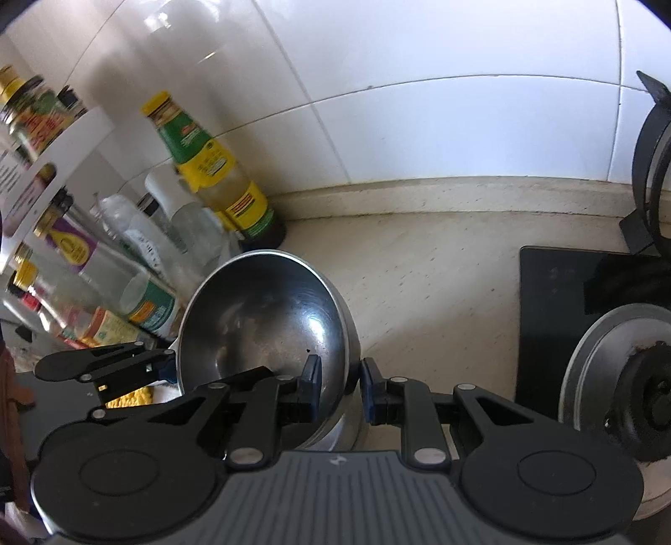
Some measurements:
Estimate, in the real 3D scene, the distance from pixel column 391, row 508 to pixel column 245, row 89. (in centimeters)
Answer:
Approximately 38.0 cm.
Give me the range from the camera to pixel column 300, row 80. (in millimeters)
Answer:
The depth is 271 mm.
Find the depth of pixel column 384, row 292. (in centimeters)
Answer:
The camera is 33.3 cm from pixel column 384, row 292.
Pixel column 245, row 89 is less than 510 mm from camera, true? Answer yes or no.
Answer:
yes
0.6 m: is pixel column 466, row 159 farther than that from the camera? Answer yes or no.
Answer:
no
